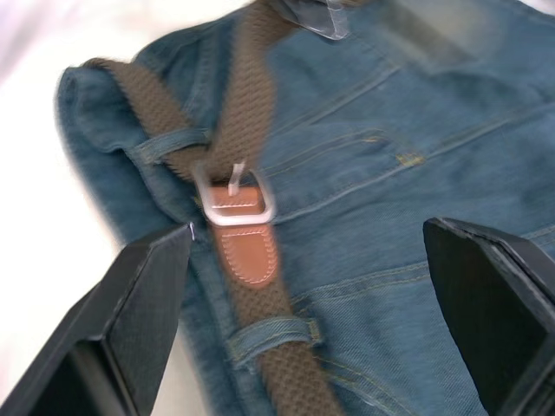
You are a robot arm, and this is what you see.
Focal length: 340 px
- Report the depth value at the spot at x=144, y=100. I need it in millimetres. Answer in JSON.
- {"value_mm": 198}
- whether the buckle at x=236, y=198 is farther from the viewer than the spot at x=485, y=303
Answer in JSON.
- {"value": true}
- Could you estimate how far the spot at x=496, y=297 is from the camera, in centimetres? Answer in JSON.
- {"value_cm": 6.8}
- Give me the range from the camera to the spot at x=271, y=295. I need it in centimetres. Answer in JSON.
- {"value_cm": 14.7}
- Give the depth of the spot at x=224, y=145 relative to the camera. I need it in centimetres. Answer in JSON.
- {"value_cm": 16.8}
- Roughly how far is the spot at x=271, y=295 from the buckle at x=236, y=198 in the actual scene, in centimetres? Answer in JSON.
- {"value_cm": 4.7}
